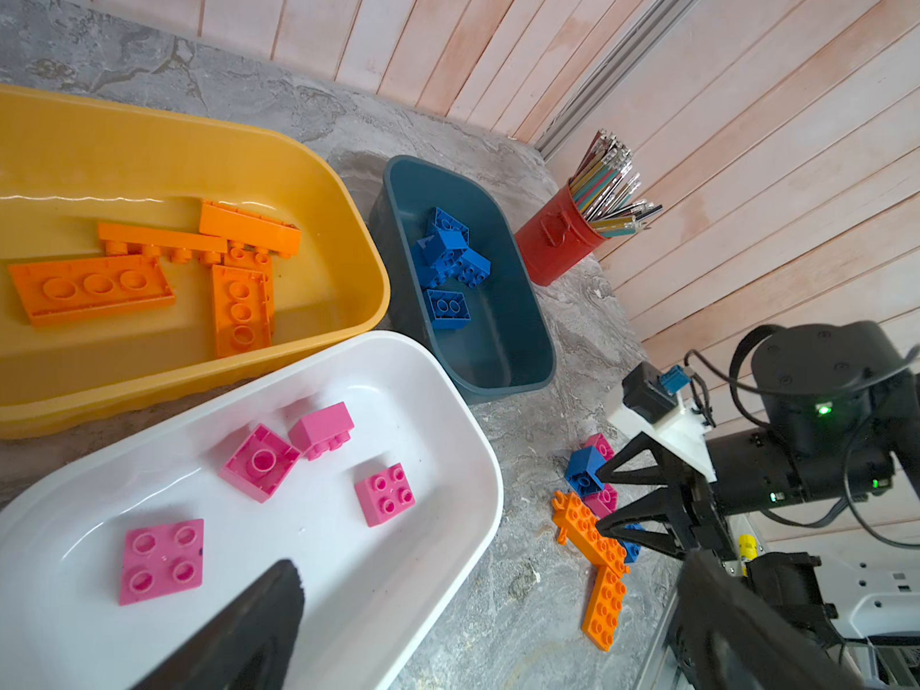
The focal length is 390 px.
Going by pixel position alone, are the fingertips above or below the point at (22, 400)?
below
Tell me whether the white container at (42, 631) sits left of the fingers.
yes
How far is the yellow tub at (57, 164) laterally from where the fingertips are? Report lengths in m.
left by 0.25
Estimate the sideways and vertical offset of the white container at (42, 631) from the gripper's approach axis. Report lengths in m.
left by 0.20, then down by 0.09
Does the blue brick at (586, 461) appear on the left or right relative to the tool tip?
right
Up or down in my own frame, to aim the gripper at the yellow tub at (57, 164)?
up
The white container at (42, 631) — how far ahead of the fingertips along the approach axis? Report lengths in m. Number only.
0.04
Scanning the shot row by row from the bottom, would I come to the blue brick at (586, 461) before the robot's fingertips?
no
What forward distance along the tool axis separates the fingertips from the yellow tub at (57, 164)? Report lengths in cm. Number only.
19
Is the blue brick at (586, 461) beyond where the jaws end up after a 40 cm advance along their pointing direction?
no
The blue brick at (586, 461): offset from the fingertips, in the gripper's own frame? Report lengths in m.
right by 0.12, then down by 0.21, then forward by 0.28
